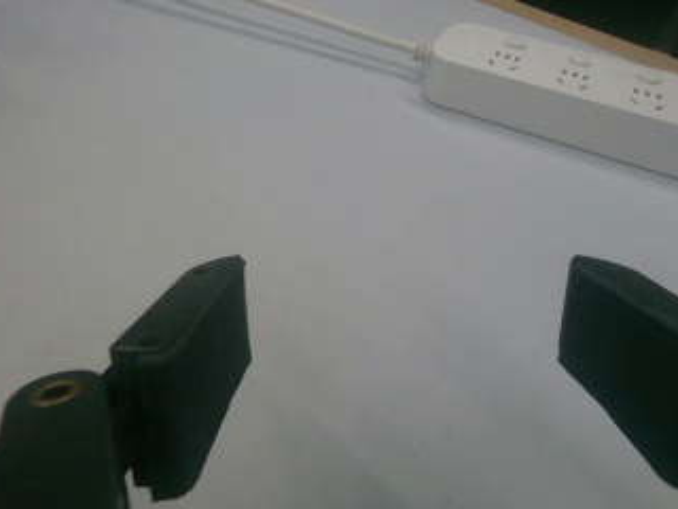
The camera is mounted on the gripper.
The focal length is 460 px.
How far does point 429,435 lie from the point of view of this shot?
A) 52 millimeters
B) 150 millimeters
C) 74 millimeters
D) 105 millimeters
B) 150 millimeters
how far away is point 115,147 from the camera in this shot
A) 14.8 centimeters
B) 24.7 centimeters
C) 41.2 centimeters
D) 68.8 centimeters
B) 24.7 centimeters
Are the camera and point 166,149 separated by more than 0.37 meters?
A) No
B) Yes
A) No
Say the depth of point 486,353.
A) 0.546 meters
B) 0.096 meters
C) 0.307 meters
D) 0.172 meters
D) 0.172 meters
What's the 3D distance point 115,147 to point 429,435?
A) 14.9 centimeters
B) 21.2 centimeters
B) 21.2 centimeters
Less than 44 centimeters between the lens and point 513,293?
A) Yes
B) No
A) Yes
